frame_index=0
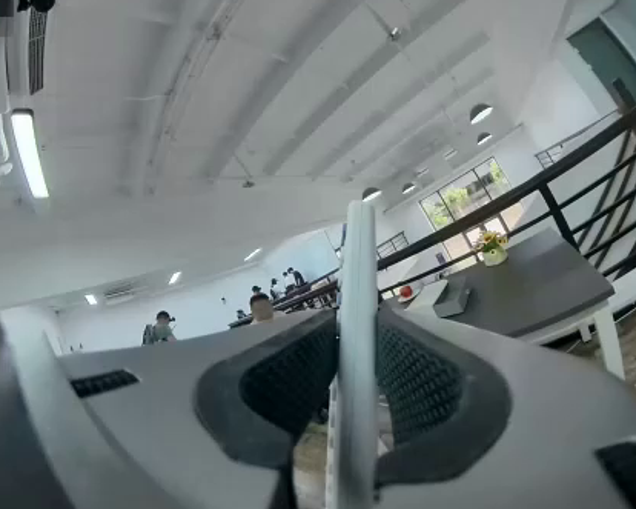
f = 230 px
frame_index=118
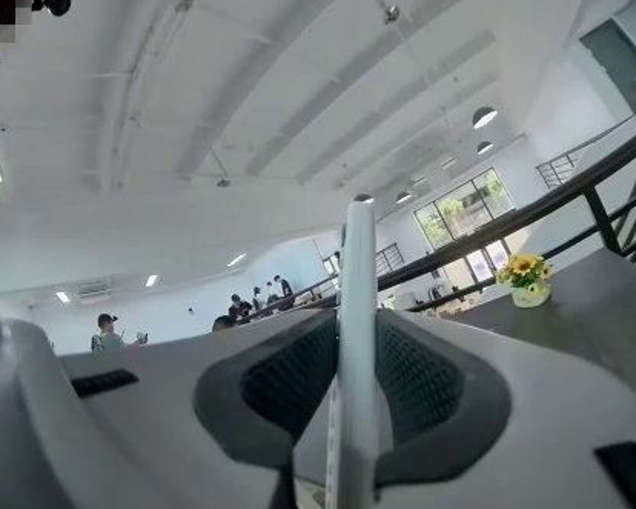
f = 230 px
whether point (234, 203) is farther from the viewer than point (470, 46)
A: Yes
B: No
A
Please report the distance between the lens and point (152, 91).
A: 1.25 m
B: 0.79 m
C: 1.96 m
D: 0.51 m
C
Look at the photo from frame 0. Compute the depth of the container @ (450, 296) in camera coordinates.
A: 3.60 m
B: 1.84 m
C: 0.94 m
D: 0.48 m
C
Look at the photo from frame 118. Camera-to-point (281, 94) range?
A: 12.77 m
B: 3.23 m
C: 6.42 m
B
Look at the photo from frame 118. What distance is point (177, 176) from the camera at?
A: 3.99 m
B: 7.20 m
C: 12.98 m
A
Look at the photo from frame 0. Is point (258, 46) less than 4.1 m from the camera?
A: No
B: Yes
B
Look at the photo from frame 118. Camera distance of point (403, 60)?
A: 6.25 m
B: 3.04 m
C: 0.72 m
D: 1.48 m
B
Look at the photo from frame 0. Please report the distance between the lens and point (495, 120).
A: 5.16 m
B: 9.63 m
A
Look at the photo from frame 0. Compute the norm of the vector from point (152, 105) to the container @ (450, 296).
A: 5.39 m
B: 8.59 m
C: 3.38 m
C
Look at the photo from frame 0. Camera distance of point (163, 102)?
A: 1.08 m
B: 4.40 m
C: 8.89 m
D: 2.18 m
D
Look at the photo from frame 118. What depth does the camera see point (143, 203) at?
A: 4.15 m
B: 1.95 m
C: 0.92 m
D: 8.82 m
A
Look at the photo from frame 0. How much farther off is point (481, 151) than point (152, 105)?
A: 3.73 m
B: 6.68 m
A
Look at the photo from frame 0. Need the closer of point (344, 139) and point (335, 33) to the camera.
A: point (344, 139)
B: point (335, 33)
B
